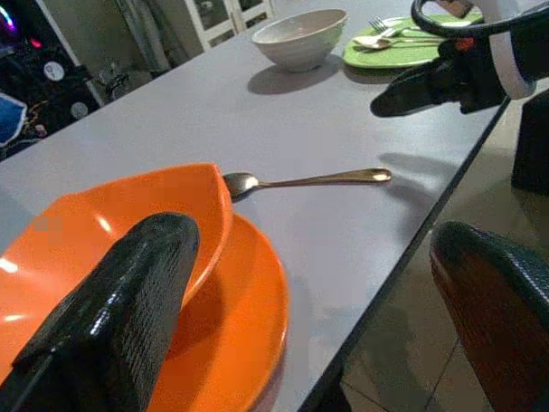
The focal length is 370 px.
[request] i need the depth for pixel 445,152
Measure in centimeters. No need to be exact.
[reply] 33 centimetres.
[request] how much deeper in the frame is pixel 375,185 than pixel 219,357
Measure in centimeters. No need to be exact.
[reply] 10 centimetres.
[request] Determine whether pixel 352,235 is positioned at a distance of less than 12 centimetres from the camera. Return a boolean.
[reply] False
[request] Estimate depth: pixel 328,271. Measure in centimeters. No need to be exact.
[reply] 26 centimetres.
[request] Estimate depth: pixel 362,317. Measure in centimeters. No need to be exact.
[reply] 23 centimetres.
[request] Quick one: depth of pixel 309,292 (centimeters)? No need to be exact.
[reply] 25 centimetres.
